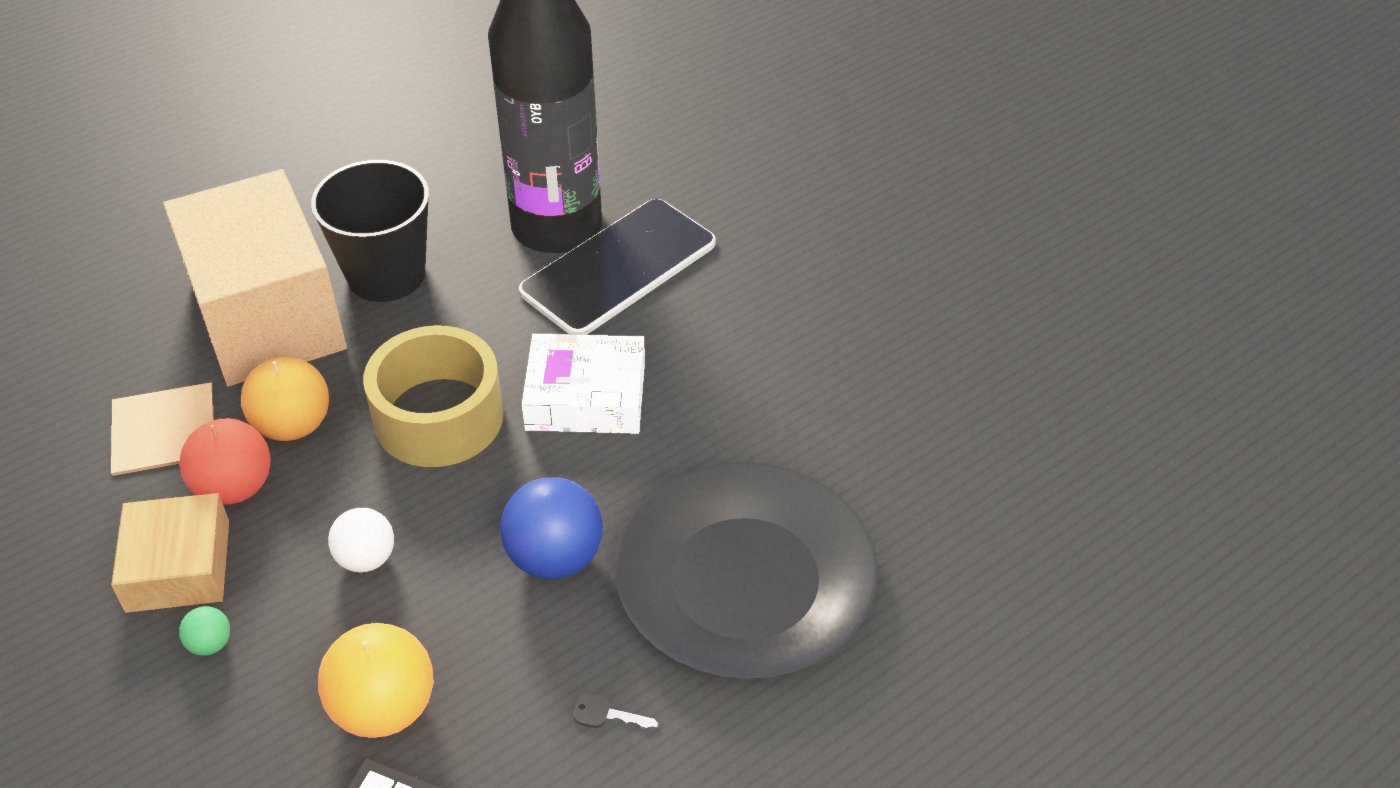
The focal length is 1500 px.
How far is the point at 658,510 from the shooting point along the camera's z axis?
3.358 ft

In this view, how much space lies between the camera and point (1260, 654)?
0.967 meters

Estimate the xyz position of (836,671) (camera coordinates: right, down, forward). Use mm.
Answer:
(87, 178, 957)

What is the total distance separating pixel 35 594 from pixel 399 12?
69.0 centimetres

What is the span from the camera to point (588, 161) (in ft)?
3.834

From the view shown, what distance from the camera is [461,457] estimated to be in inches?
42.05

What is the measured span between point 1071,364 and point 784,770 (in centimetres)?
41.0

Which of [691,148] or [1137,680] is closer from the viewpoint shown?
[1137,680]

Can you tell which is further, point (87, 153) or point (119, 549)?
point (87, 153)

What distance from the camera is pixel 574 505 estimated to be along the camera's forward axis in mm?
966

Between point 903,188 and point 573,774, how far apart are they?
0.600 meters

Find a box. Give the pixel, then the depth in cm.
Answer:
[256,274], 107.3 cm

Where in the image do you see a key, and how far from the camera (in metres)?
(603, 713), 0.932 metres

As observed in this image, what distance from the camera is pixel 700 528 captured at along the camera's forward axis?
1027mm

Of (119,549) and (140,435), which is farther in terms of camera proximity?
(140,435)

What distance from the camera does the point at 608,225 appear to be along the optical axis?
1.240 meters

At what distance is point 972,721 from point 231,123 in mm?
835

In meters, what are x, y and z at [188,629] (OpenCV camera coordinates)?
(-0.323, 0.149, 0.943)

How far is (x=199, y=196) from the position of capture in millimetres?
1130
